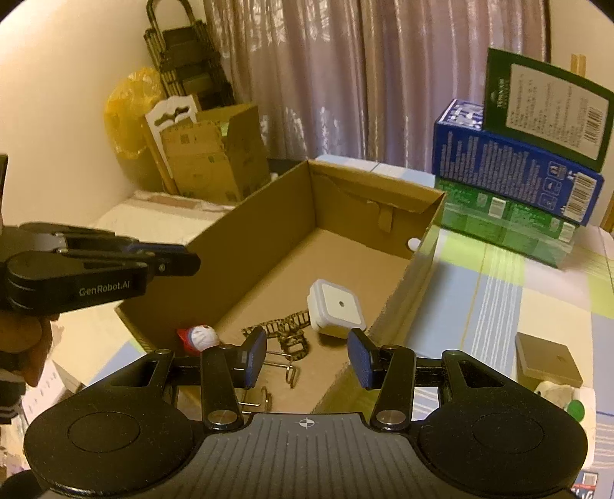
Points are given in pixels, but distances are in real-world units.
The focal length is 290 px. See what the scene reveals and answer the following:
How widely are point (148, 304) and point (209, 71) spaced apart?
1.815 metres

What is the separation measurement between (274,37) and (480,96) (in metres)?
1.107

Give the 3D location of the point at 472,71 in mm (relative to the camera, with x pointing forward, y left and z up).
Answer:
(887, -731, 855)

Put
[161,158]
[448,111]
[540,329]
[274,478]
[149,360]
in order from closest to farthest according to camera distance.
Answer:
[274,478], [149,360], [540,329], [448,111], [161,158]

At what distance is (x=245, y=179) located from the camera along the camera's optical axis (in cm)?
116.9

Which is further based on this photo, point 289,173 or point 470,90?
point 470,90

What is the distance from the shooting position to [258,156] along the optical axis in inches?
47.26

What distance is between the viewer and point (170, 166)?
3.923ft

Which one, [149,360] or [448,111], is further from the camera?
[448,111]

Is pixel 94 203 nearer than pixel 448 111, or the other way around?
pixel 448 111

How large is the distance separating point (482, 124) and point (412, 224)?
181 millimetres

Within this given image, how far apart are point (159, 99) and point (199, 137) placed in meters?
0.441

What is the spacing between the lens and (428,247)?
29.0cm

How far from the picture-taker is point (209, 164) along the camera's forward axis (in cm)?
108.8

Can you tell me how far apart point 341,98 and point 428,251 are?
1.347 meters

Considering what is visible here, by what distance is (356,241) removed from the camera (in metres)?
0.450

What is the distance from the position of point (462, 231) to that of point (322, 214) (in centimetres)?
24.0

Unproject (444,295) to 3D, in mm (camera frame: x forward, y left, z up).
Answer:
(360, -189, -41)

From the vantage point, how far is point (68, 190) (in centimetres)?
105.1

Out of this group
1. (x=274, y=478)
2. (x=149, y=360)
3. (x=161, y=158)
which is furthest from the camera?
(x=161, y=158)

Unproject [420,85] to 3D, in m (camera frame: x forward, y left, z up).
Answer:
(1.091, -0.538, 0.858)

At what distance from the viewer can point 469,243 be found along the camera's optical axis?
0.424 metres

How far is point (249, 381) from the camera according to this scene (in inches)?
3.60
